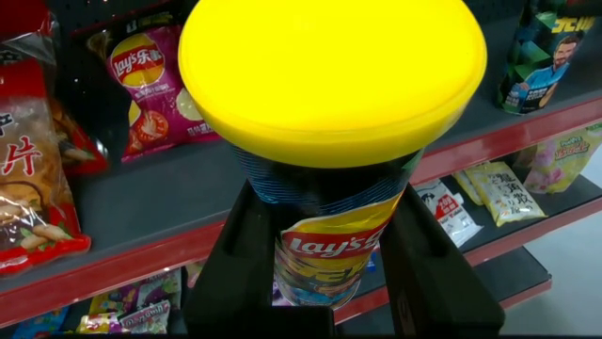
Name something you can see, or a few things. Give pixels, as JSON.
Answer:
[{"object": "blue-green can", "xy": [330, 74]}]

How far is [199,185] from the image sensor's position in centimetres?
39.9

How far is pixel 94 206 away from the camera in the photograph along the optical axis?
39.9 cm

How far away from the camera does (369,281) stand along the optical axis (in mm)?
709

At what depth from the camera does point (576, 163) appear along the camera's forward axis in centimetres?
78.6

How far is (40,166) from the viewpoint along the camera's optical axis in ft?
1.201

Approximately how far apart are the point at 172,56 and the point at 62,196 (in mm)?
235

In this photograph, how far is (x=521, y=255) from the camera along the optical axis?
1140 millimetres

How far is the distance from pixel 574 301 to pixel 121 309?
151.8 centimetres

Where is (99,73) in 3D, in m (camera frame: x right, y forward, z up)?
(-0.333, 0.496, 0.165)

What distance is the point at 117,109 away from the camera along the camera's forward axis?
534 millimetres

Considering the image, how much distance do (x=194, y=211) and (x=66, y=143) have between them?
0.235 m

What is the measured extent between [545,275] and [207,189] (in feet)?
4.104

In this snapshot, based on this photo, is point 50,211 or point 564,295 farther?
point 564,295

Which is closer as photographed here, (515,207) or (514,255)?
(515,207)

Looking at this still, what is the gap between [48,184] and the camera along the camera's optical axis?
364 mm

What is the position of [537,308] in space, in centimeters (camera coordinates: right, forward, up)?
(86.2, 110.7, -49.0)

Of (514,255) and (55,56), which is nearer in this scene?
(55,56)
